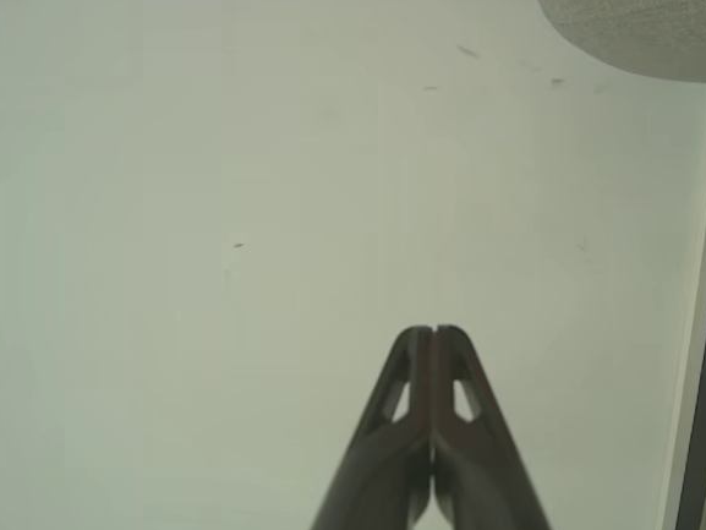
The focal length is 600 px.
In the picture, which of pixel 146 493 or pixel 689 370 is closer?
pixel 689 370

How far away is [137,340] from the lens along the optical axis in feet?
2.276

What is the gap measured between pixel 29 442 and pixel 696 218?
31.67 inches

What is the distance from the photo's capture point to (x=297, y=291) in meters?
0.666

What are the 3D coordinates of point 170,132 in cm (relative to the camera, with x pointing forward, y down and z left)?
(61.6, -12.3, 16.8)

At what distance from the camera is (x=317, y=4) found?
571 mm

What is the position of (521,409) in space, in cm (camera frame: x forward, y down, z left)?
(70.1, 17.7, -20.7)

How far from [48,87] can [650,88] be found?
56.8cm

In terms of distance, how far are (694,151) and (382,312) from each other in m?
0.377

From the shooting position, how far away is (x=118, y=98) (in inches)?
23.93

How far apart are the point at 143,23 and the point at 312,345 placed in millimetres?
348

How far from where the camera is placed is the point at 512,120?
0.593 metres

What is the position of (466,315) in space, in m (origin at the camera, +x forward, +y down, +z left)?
(0.661, 0.055, -0.128)

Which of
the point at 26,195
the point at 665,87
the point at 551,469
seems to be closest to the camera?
the point at 665,87

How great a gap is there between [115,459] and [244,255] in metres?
0.311

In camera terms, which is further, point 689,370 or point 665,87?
point 689,370

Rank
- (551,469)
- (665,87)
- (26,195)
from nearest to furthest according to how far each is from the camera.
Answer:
1. (665,87)
2. (26,195)
3. (551,469)

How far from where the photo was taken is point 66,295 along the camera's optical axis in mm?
676

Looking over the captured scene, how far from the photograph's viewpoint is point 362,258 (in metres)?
0.649

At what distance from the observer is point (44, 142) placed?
623mm

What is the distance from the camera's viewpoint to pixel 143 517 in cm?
77.6

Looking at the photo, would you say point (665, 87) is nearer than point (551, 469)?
Yes

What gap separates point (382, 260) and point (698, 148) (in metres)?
0.354
